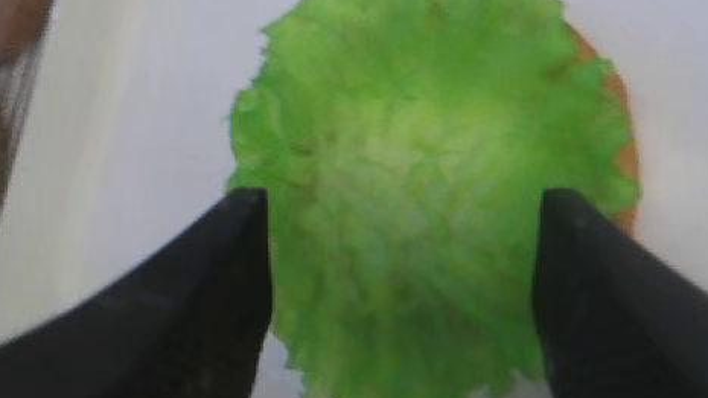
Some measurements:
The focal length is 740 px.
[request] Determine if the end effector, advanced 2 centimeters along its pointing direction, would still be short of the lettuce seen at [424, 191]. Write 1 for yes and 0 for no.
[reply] 1
